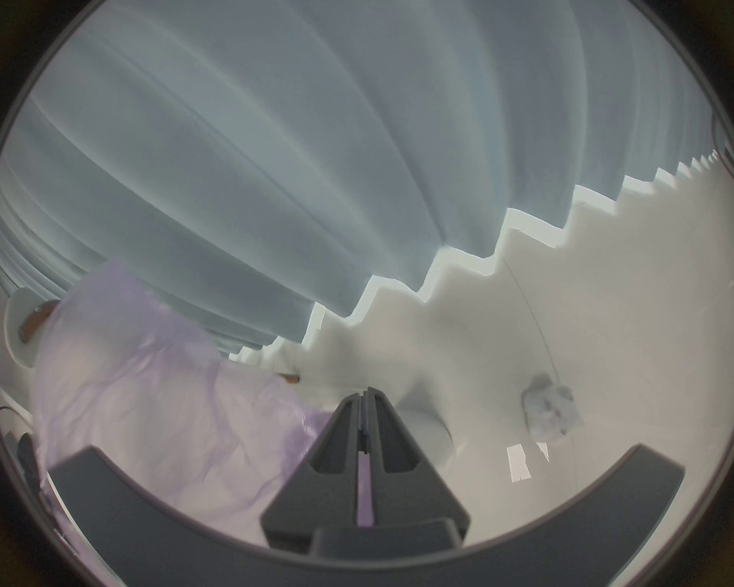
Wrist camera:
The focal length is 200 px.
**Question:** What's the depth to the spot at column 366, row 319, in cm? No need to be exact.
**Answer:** Close to 52 cm.

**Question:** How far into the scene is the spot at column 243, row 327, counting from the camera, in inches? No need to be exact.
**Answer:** About 23 in from the camera.

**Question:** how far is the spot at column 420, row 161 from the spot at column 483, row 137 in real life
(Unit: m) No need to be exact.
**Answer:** The distance is about 0.10 m.

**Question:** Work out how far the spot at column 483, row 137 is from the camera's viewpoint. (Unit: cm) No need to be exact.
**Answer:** 17 cm or so.

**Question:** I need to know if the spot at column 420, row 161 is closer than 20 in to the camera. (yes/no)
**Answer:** Yes

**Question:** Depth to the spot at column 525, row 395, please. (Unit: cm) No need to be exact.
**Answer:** Maybe 27 cm.

